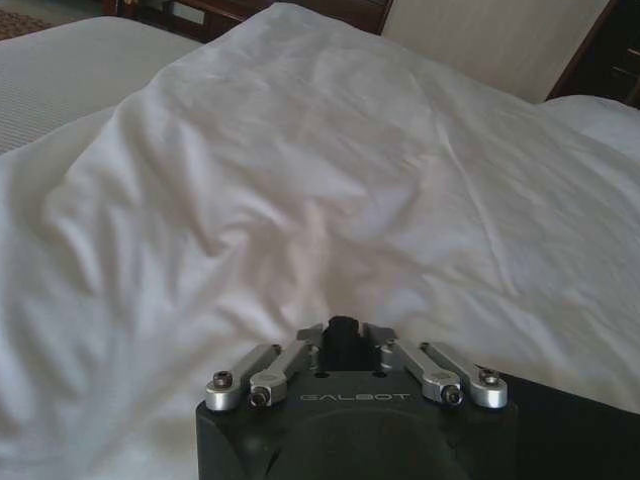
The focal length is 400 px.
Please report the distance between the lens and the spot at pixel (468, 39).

The range from the camera to the spot at pixel (468, 39) is 3059 millimeters.

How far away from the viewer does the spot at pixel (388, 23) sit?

The range from the camera to the spot at pixel (388, 23) is 3010 millimeters.

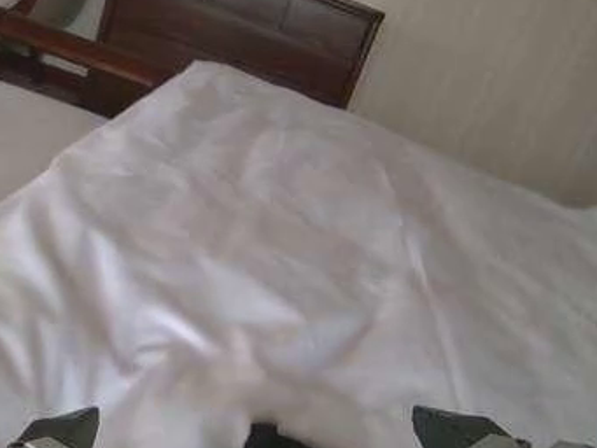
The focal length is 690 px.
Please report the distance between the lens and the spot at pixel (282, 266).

The range from the camera to the spot at pixel (282, 266) is 617 millimeters.

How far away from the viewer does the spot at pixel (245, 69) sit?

The range from the camera to the spot at pixel (245, 69) is 3065 millimeters.

